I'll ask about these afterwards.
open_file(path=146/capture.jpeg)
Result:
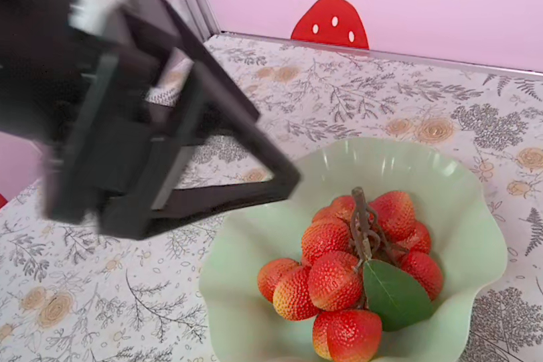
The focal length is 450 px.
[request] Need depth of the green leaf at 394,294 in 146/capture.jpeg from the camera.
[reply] Depth: 30.0 cm.
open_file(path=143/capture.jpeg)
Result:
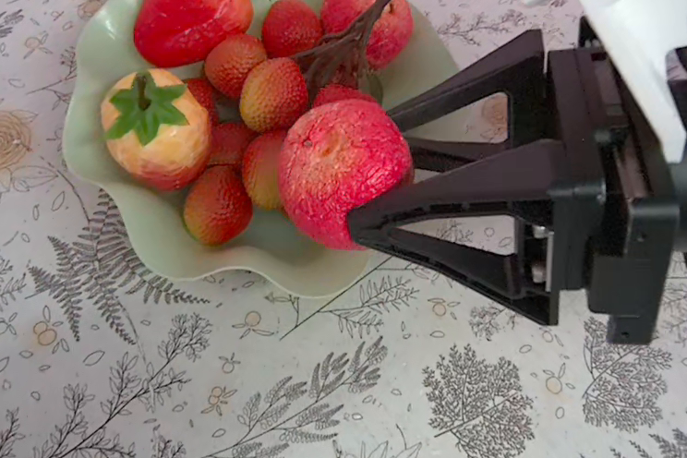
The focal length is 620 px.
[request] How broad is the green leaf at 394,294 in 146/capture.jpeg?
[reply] About 3.5 cm.
